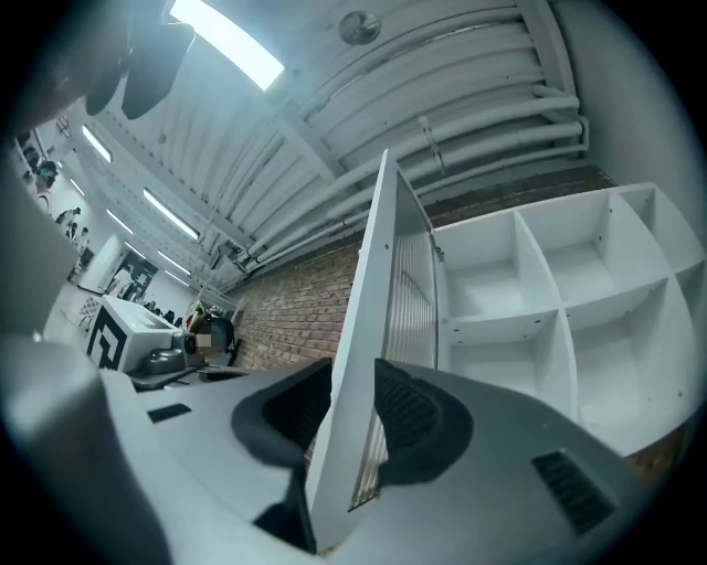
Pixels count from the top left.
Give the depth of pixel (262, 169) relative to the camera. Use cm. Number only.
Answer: 139.3
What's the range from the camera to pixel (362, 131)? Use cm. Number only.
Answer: 101.2
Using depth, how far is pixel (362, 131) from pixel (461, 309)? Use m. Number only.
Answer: 1.352
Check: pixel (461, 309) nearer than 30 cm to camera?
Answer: No.
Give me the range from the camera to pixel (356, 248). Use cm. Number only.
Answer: 128.3
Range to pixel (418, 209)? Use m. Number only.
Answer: 0.410
